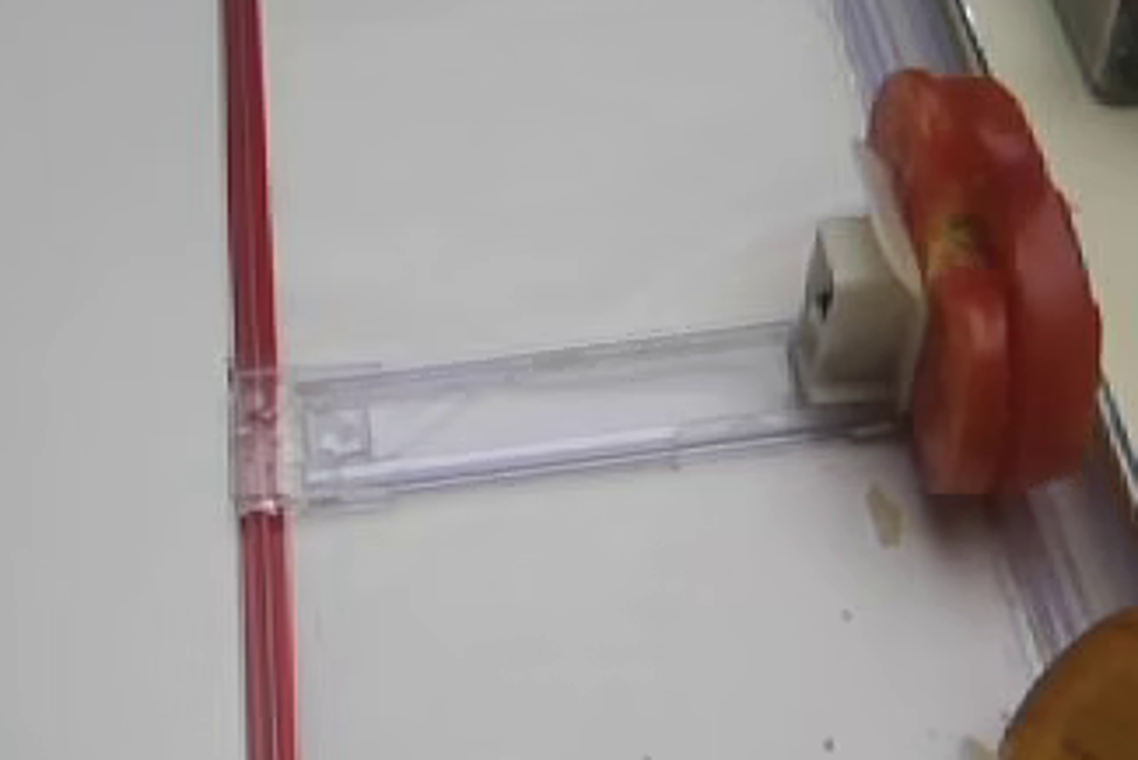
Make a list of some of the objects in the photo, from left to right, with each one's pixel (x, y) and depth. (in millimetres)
1. red tomato slice: [961, 411]; 338 mm
2. red tomato slice: [1034, 250]; 332 mm

